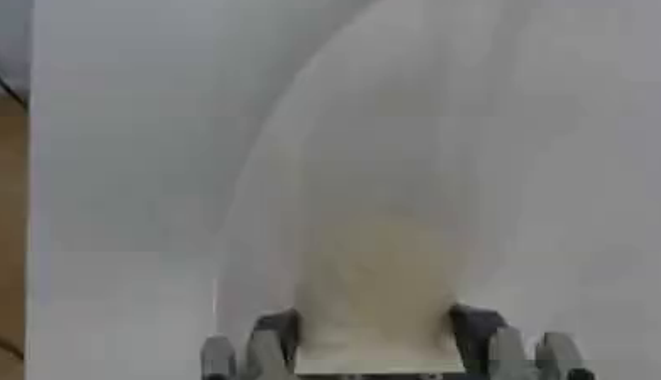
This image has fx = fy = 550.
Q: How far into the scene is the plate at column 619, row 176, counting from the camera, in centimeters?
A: I'd say 24.8 cm.
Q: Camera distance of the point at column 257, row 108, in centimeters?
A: About 23.7 cm.
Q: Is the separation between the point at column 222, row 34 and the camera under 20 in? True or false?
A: True
